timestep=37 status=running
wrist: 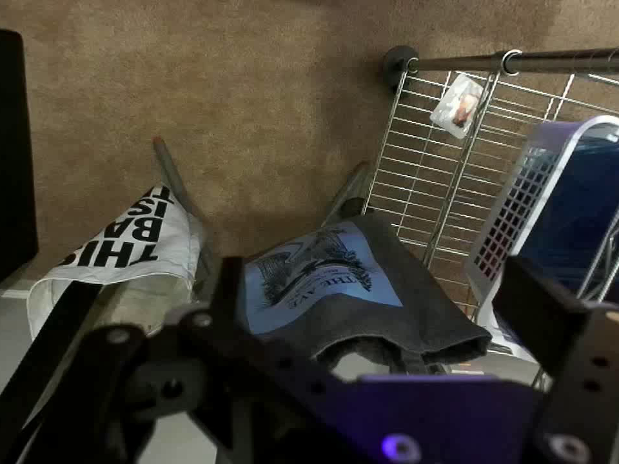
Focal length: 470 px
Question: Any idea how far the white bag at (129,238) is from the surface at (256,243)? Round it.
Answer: roughly 74cm

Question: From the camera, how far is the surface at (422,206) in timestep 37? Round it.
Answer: Roughly 121cm from the viewpoint.

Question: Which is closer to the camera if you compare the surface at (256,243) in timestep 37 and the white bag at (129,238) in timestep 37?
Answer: The white bag at (129,238) in timestep 37, by the look of it.

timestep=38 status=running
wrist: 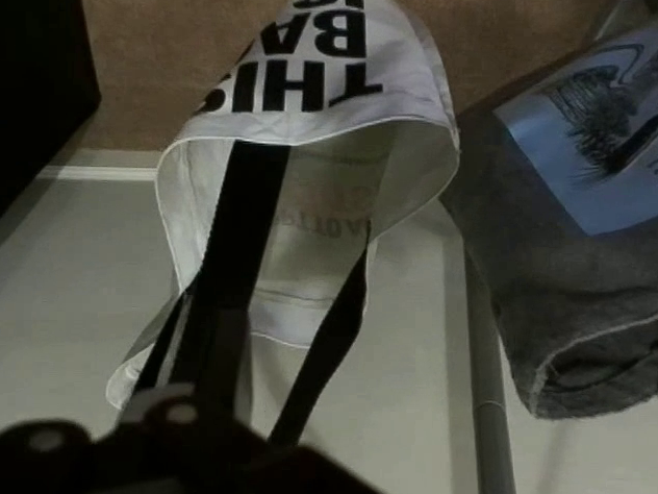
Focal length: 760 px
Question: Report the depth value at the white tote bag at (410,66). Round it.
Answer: Maybe 46cm.

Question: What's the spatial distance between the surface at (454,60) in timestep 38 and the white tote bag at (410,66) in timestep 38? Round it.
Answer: Roughly 75cm in a straight line.

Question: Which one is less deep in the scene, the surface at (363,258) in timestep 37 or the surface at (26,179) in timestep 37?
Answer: The surface at (363,258) in timestep 37 is closer.

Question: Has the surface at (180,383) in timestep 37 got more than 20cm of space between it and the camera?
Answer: No.

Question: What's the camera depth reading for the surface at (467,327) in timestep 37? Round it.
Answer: I'd estimate 53cm.

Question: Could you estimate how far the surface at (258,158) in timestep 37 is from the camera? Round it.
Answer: About 122cm from the camera.

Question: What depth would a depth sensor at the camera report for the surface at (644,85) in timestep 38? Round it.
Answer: Looks like 50cm.

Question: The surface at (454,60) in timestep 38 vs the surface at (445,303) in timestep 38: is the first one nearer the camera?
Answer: No.

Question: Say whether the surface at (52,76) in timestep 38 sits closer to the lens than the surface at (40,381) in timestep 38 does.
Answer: No.

